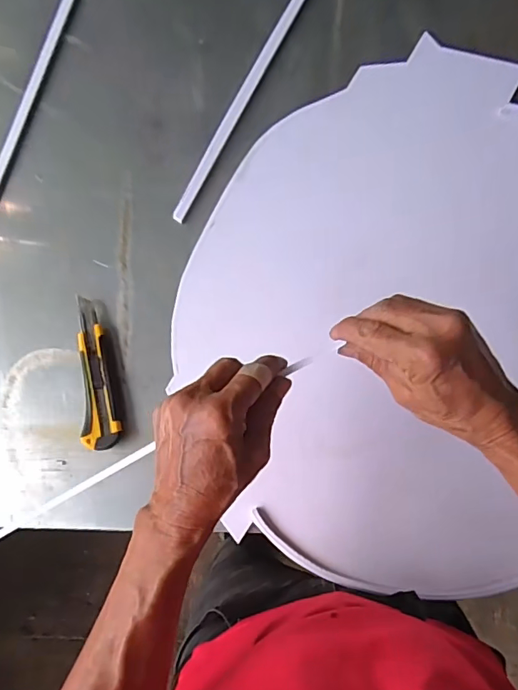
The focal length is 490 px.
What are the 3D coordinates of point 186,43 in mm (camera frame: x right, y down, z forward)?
(-76, -316, 614)

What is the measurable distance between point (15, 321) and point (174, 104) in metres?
0.30

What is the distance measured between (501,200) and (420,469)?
328 millimetres

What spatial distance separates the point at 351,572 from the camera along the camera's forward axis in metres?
0.52

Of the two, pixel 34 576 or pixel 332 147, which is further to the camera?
pixel 34 576

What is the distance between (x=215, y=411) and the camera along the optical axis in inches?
12.59

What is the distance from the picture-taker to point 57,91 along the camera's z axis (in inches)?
24.02

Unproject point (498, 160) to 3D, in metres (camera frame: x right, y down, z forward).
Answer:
(0.271, -0.200, 0.590)

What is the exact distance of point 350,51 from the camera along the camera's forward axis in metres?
0.61

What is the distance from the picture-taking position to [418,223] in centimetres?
63.4

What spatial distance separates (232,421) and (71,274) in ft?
1.16

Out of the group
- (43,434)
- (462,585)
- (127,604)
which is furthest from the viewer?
(43,434)

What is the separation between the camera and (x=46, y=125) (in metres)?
0.60

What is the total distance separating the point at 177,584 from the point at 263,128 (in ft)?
1.59

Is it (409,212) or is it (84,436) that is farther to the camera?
(409,212)

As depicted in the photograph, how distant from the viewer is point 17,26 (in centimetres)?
61.9

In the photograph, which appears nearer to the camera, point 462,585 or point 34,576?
point 462,585

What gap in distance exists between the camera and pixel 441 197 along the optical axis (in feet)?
2.03

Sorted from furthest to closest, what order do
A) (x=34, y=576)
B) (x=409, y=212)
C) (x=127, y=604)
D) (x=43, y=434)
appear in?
(x=34, y=576) > (x=409, y=212) > (x=43, y=434) > (x=127, y=604)

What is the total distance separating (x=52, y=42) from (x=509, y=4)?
49.6 centimetres

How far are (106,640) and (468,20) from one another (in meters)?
0.70

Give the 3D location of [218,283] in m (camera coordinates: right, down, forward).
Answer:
(-0.045, -0.064, 0.595)

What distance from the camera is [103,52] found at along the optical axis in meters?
0.61
